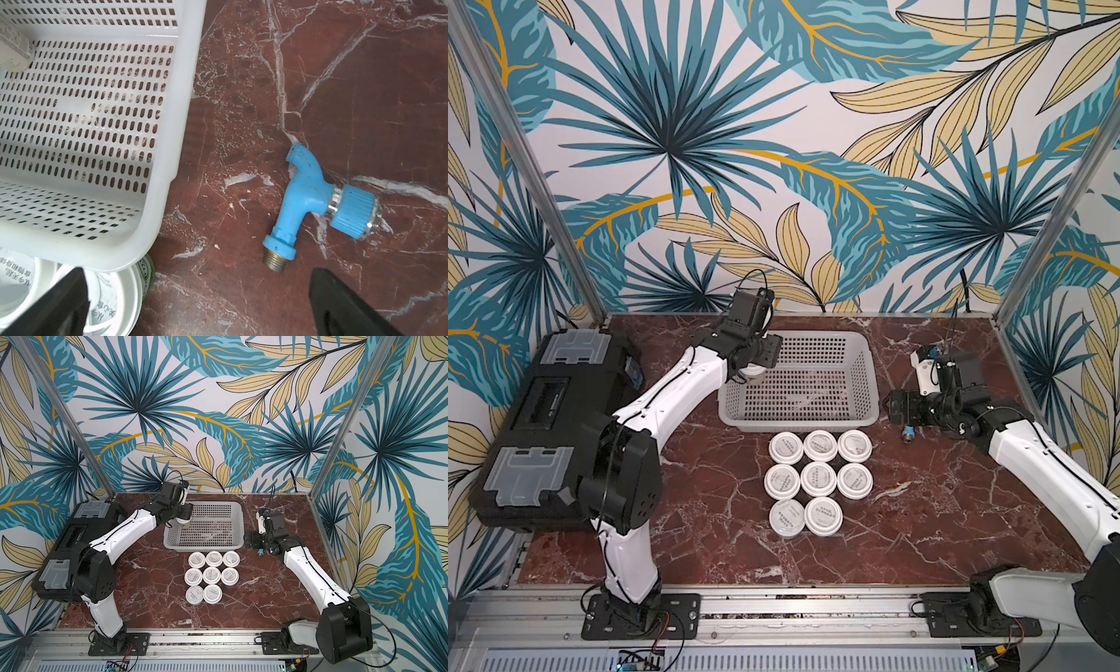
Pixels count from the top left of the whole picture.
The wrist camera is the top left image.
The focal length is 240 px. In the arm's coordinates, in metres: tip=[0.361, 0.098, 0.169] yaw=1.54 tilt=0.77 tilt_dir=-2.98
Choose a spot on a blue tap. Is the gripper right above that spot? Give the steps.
Blue tap: pixel (311, 199)
Going straight down, the gripper lands at: (227, 245)
Offset right in the image ≈ 0.077 m
Offset up in the image ≈ 0.039 m
Image right, in the arm's axes = (cos(yaw), sin(yaw)) = (cos(1.54), sin(1.54)) = (0.031, 1.000)
Image up, in the arm's axes = (-sin(yaw), cos(yaw)) = (-1.000, 0.031)
Move = offset right · image right + offset up · image up = 0.077 · (0.031, 1.000) + 0.039 · (-1.000, 0.031) = (-0.037, 0.078) m
New position = tip + move = (0.361, 0.098) + (-0.037, 0.078) = (0.324, 0.176) m
Length of the move = √((-0.037)² + 0.078²) = 0.086 m
Lined up (within 0.02 m)? 0.086 ≥ 0.02, so no
